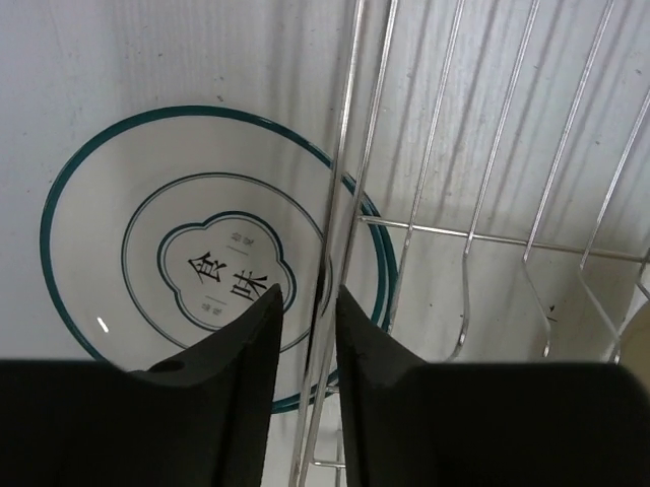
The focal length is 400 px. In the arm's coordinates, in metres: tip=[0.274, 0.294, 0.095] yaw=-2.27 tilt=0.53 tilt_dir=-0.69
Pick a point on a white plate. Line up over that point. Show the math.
White plate: at (188, 208)
Spot straight below the gripper: (316, 228)
Gap right in the image ≈ -0.071 m
Gap up in the image ≈ 0.010 m
Image right, in the arm's axes = (cos(yaw), sin(yaw)) = (cos(-2.27), sin(-2.27)) = (-0.644, -0.765)
Image up, in the arm's axes = (-sin(yaw), cos(yaw)) = (0.765, -0.644)
Move = gap right * image right + gap up * image up = -0.071 * (-0.644, -0.765) + 0.010 * (0.765, -0.644) = (0.053, 0.048) m
Goal = tip + move = (0.274, 0.294) + (0.053, 0.048) = (0.327, 0.342) m
Distance to move = sqrt(0.053^2 + 0.048^2) = 0.072 m
Lined up before moving (within 0.02 m)? 0.072 >= 0.02, so no
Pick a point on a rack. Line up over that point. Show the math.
Rack: at (317, 367)
Spot straight below the gripper: (316, 228)
Gap right in the image ≈ 0.001 m
Gap up in the image ≈ -0.099 m
Image right, in the arm's axes = (cos(yaw), sin(yaw)) = (cos(-2.27), sin(-2.27)) = (-0.644, -0.765)
Image up, in the arm's axes = (-sin(yaw), cos(yaw)) = (0.765, -0.644)
Move = gap right * image right + gap up * image up = 0.001 * (-0.644, -0.765) + (-0.099) * (0.765, -0.644) = (-0.076, 0.063) m
Goal = tip + move = (0.274, 0.294) + (-0.076, 0.063) = (0.198, 0.357) m
Distance to move = sqrt((-0.076)^2 + 0.063^2) = 0.099 m
Lined up before moving (within 0.02 m)? 0.099 >= 0.02, so no
